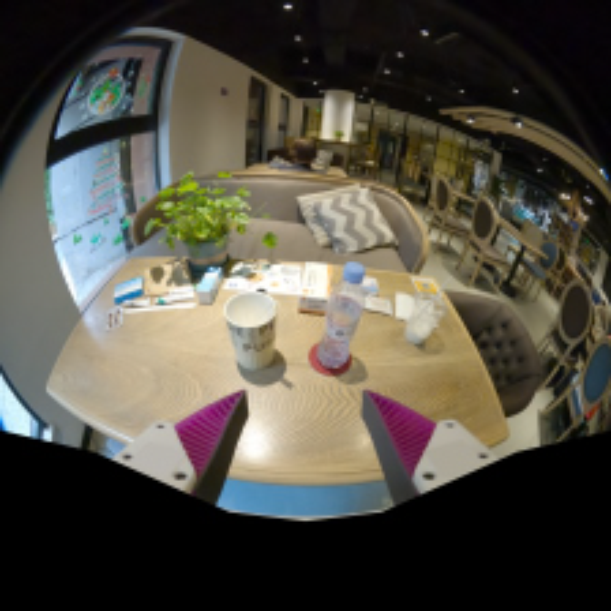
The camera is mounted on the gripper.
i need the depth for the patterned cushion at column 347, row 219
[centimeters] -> approximately 130.1 cm
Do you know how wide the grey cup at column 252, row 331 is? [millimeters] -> approximately 72 mm
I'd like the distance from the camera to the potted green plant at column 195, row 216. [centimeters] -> approximately 55.7 cm
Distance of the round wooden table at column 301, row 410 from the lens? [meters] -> approximately 0.393 m
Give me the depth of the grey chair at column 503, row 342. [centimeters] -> approximately 74.2 cm
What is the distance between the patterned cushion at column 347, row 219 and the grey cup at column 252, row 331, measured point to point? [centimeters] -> approximately 112.2 cm
